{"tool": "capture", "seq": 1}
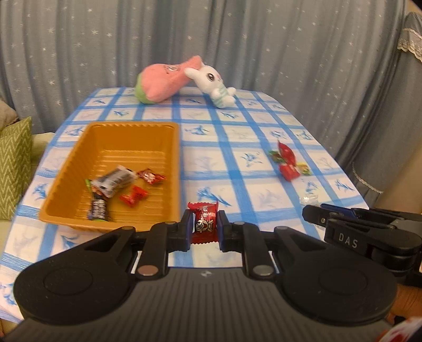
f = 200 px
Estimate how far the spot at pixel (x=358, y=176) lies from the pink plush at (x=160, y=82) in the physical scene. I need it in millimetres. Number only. 1399
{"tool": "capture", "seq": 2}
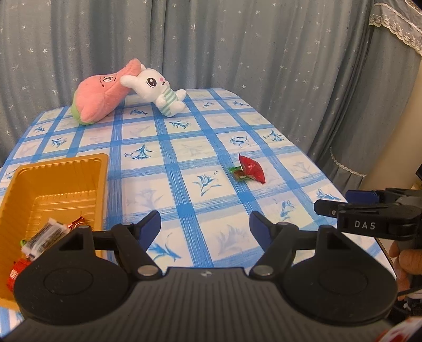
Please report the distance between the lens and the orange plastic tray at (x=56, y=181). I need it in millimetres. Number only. 291
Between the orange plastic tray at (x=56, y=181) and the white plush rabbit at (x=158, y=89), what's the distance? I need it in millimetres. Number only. 337
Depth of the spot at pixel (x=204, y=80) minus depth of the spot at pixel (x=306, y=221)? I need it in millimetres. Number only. 482
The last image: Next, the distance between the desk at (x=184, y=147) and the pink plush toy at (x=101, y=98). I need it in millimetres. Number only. 260
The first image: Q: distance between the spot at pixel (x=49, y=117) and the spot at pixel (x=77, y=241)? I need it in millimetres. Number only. 935
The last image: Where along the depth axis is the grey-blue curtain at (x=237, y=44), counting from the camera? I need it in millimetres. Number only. 729
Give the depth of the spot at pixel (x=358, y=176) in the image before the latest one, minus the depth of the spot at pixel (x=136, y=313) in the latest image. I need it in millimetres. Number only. 1068
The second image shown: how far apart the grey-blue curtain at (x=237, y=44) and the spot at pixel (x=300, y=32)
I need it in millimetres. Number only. 389
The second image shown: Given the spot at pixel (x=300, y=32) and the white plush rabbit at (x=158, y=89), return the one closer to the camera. white plush rabbit at (x=158, y=89)
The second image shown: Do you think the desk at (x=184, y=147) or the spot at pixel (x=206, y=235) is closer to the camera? spot at pixel (x=206, y=235)
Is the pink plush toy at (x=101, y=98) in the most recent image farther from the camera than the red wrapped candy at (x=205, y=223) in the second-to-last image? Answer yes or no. Yes.
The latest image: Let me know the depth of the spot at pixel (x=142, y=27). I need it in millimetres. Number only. 516
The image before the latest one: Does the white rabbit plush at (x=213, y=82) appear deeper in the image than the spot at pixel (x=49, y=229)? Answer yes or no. Yes.
